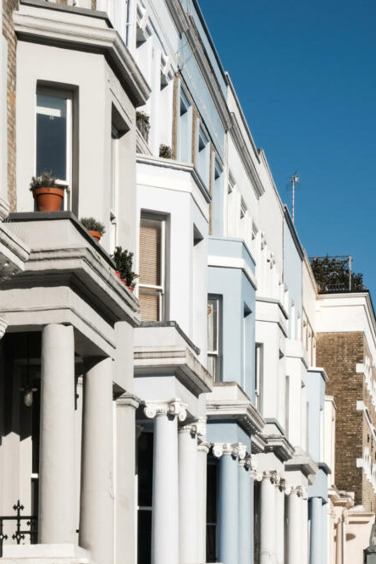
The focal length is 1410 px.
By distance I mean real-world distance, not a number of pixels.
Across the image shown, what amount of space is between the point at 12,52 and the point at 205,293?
320 inches

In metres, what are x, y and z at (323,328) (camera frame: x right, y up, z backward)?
(5.68, -1.94, -59.51)

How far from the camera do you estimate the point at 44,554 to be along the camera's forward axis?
9.22 metres

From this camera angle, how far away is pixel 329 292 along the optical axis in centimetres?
6059

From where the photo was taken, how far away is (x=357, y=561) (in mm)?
58788

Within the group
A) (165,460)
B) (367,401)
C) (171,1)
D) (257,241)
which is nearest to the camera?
(165,460)

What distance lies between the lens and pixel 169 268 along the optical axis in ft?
68.5

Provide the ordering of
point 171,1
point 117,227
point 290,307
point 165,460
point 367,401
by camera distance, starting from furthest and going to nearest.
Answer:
point 367,401 → point 290,307 → point 171,1 → point 165,460 → point 117,227

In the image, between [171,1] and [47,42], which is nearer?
[47,42]

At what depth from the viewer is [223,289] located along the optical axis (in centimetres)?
2641

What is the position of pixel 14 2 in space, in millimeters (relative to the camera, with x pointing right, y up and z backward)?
(-1814, 2930, -14866)

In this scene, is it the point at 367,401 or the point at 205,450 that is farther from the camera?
the point at 367,401

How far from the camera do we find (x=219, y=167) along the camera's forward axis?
3002 centimetres

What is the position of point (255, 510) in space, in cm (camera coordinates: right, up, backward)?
(148, -502, -3098)

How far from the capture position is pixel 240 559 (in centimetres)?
2574

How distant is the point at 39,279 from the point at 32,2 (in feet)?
10.2

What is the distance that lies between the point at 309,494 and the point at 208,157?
15.0 meters

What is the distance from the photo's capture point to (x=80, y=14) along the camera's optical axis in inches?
599

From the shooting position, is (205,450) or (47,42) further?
(205,450)

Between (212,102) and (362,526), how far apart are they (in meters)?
33.2

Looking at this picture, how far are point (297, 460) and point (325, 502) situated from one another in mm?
7913

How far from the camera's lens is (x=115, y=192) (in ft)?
55.0

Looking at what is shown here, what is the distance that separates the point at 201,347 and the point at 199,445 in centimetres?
155
